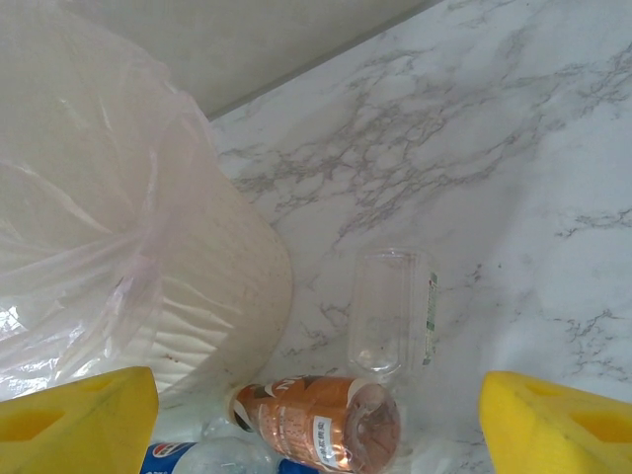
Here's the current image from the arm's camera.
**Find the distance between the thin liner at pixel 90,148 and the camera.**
Depth: 147 millimetres.

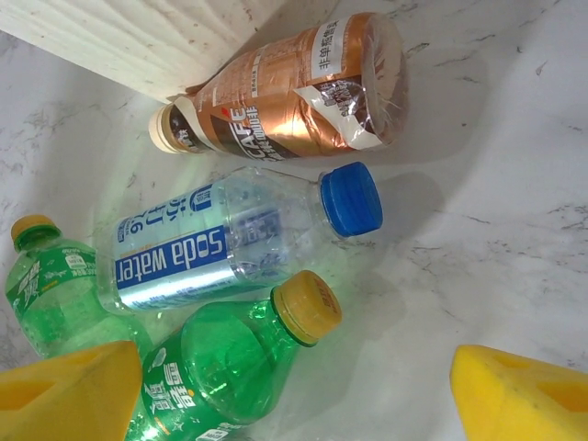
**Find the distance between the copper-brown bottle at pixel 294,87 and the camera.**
Depth: 154 millimetres.

